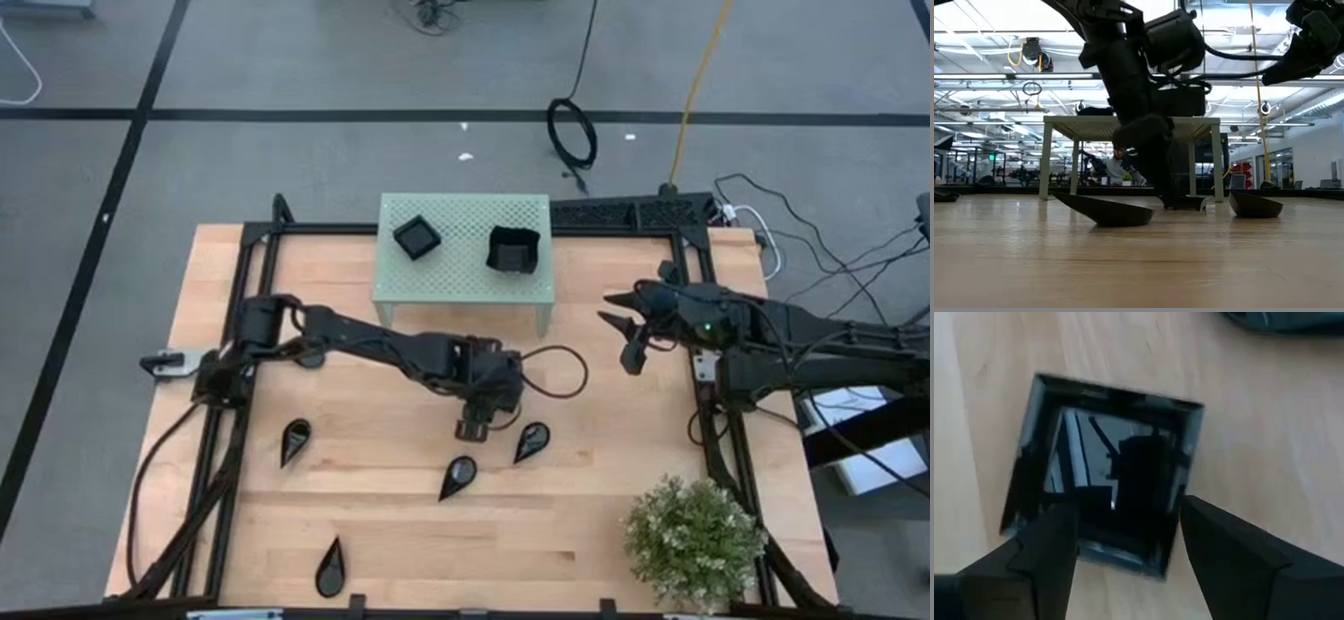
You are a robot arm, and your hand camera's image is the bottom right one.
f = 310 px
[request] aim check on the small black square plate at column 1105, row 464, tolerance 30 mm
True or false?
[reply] True
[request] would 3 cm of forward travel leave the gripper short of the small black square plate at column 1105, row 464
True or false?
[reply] False
